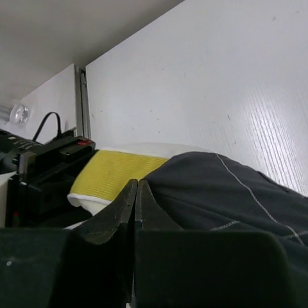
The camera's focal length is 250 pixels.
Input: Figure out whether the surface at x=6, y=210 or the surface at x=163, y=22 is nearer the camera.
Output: surface at x=6, y=210
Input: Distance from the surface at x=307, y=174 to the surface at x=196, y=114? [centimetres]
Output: 19.2
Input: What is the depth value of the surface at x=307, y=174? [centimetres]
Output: 33.4
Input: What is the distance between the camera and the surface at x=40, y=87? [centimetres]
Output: 72.5
